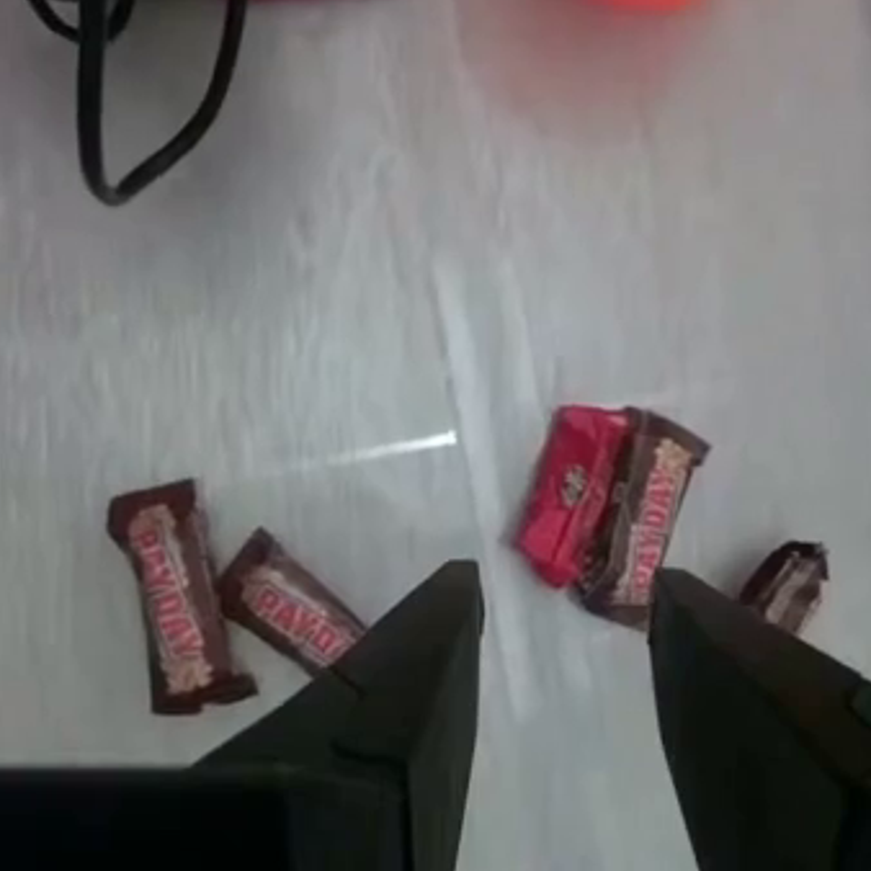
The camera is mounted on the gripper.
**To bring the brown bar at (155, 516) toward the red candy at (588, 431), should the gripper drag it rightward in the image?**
yes

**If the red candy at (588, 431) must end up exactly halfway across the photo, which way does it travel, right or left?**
left

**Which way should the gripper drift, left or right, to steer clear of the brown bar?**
right

